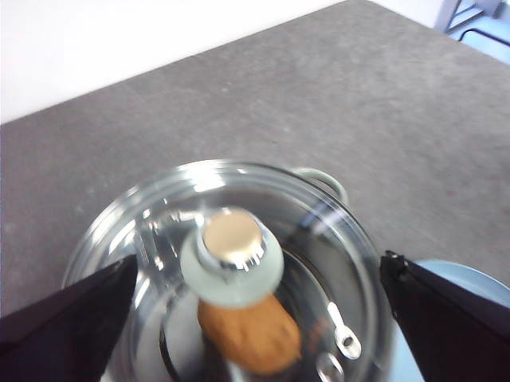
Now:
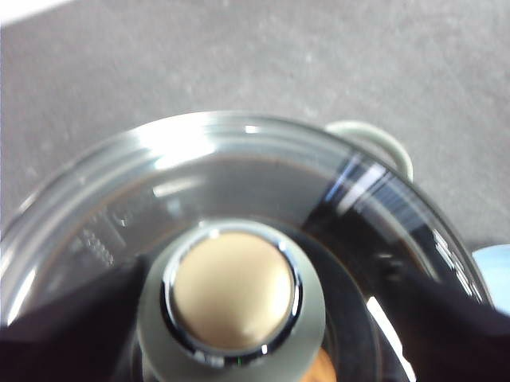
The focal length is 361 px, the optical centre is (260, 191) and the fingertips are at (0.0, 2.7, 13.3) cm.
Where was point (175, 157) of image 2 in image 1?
[196, 188]
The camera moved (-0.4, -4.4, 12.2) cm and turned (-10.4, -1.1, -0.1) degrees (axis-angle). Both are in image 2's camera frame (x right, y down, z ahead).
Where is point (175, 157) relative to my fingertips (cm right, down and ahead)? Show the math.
Match in image 1: (196, 188)
Lens distortion: small
With the camera's turn undone = (196, 188) rotated by (10.4, 1.1, 0.1) degrees = (202, 122)
Parallax in y = 122 − 157 = -35 px
Pixels from centre = 122 − 191 = -69 px
Depth = (focal length × move down − pixels from centre × move ahead) ÷ parallax = (361 × (-4.4) − (-69) × 12.2) ÷ (-35) = (-1588.4 − (-841.8)) ÷ (-35) = -746.6 ÷ (-35) = 21.3 cm
Right of the camera = (x − centre x) × depth ÷ focal length = (175 − 260) × 21.3 ÷ 361 = -5.0 cm
Down from the camera = (y − centre y) × depth ÷ focal length = (157 − 191) × 21.3 ÷ 361 = -2.0 cm
From the fingertips = (right, down, depth) − fingertips = (-5.0, -2.0, 21.3) − (0.0, 2.7, 13.3) = (-5.0, -4.7, 8.0) cm
Between the fingers? no
